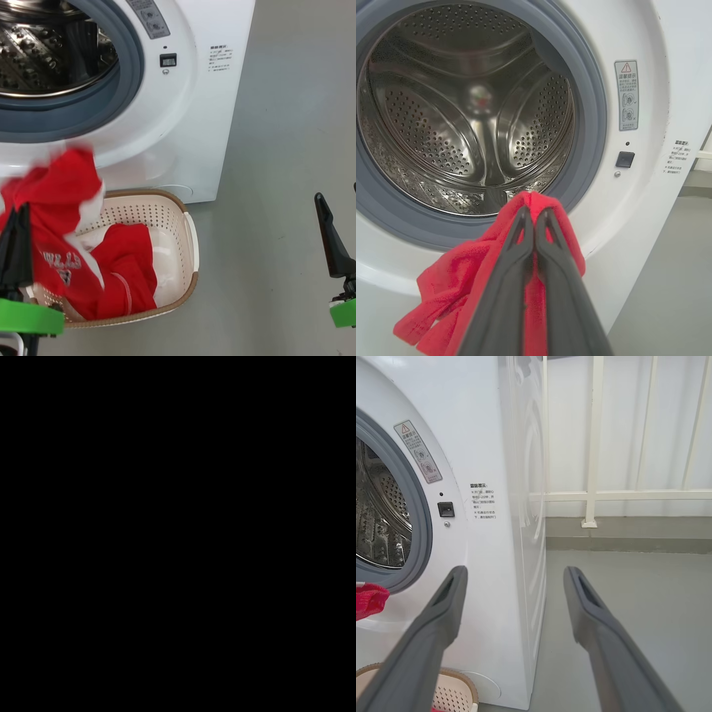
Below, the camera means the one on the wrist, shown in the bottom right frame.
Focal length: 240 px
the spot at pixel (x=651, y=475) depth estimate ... 1.067 m.
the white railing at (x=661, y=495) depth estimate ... 1.018 m.
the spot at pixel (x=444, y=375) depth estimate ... 0.237 m.
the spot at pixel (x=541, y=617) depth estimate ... 0.660 m.
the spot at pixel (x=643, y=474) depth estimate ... 1.067 m.
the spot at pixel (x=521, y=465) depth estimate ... 0.349 m.
